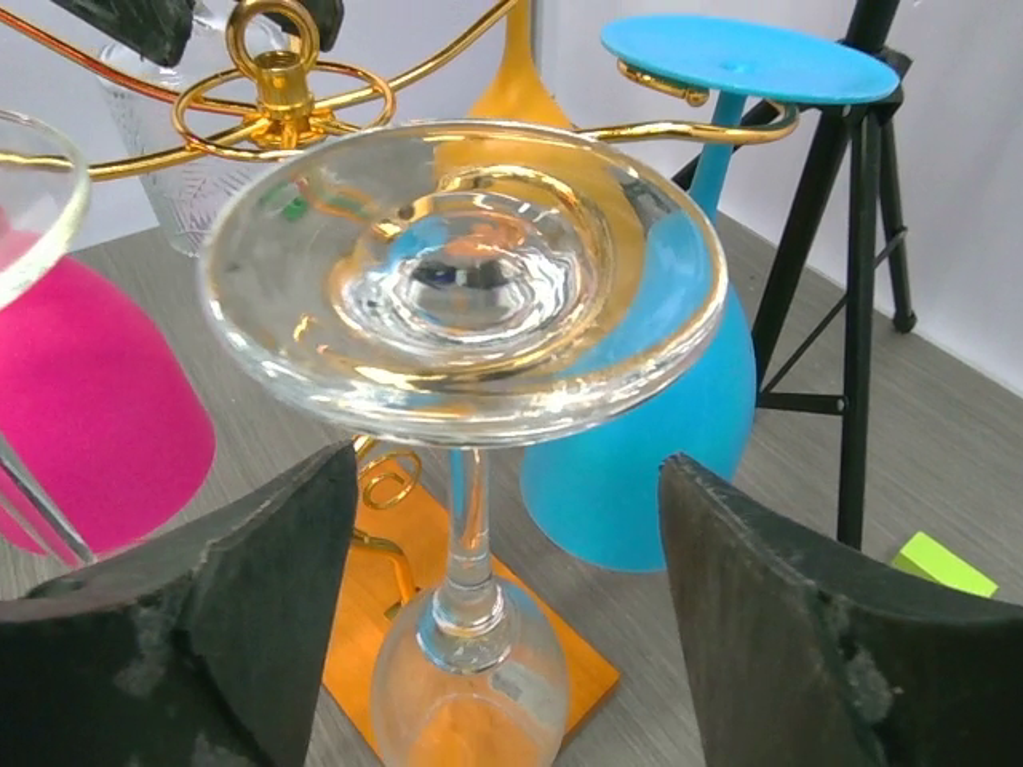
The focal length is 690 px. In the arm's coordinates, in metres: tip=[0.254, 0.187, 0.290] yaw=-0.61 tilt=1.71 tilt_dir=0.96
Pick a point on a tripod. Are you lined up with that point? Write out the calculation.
Tripod: pixel (852, 128)
Going straight down, the gripper lands at: (501, 463)
Gap right in the image ~ 0.171 m
Gap up in the image ~ 0.237 m
Image right, in the arm's axes = (cos(yaw), sin(yaw)) = (cos(-0.61), sin(-0.61)) = (0.820, -0.573)
Image up, in the arm's axes = (-sin(yaw), cos(yaw)) = (0.573, 0.820)
Move = gap right * image right + gap up * image up = 0.171 * (0.820, -0.573) + 0.237 * (0.573, 0.820) = (0.276, 0.096) m
Target = tip + move = (0.254, 0.187) + (0.276, 0.096) = (0.530, 0.283) m
Distance to move = sqrt(0.276**2 + 0.096**2) = 0.292 m
Lined up (within 0.02 m)? 0.292 >= 0.02, so no
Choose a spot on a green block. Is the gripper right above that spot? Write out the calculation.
Green block: pixel (927, 560)
Going straight down, the gripper lands at: (501, 463)
Gap right in the image ~ 0.261 m
Gap up in the image ~ 0.136 m, after correcting for the viewing angle (in raw pixels, the point is below the landing spot)
Image right, in the arm's axes = (cos(yaw), sin(yaw)) = (cos(-0.61), sin(-0.61)) = (0.820, -0.573)
Image up, in the arm's axes = (-sin(yaw), cos(yaw)) = (0.573, 0.820)
Move = gap right * image right + gap up * image up = 0.261 * (0.820, -0.573) + 0.136 * (0.573, 0.820) = (0.292, -0.038) m
Target = tip + move = (0.254, 0.187) + (0.292, -0.038) = (0.546, 0.149) m
Distance to move = sqrt(0.292**2 + (-0.038)**2) = 0.294 m
Lined up (within 0.02 m)? 0.294 >= 0.02, so no
